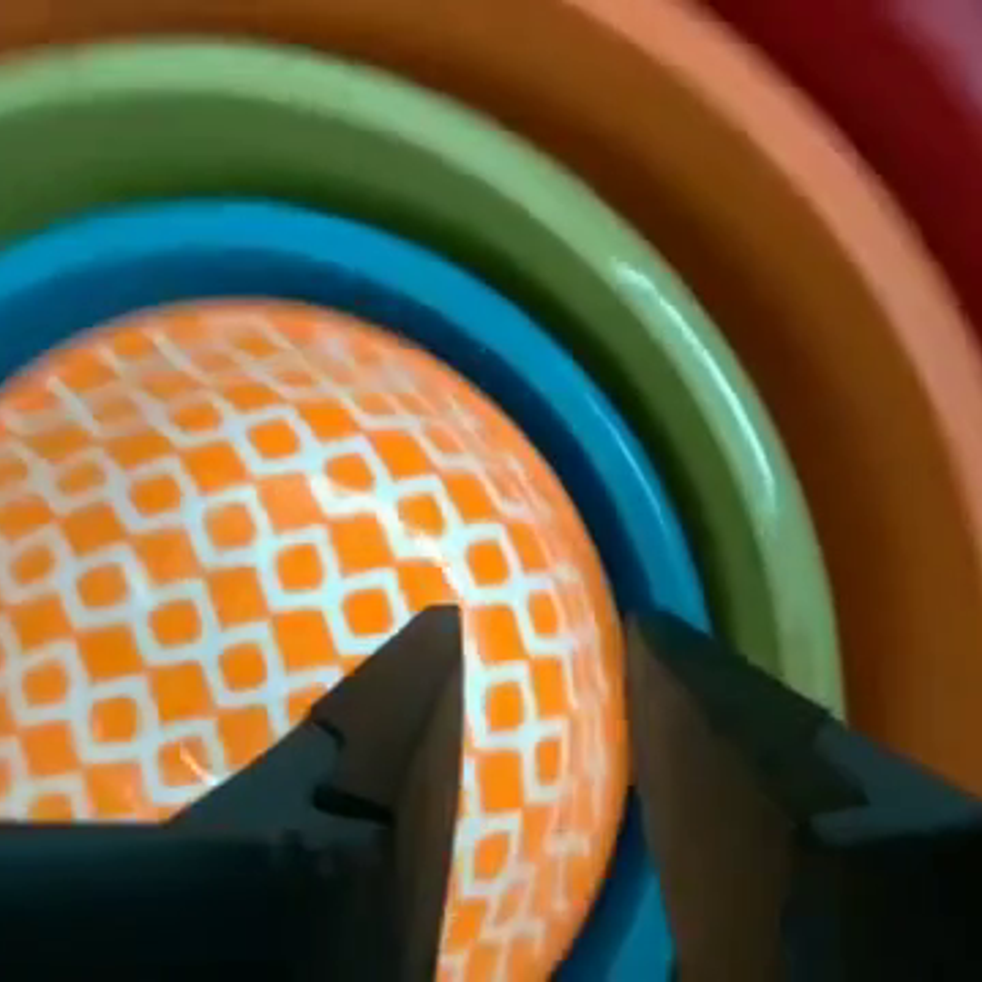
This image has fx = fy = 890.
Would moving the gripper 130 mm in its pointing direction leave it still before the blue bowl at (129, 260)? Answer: No.
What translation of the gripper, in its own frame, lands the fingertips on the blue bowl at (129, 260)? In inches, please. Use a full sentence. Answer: In the gripper's own frame, the offset from the fingertips to the blue bowl at (129, 260) is 2.5 in left, 1.6 in up and 2.2 in forward.
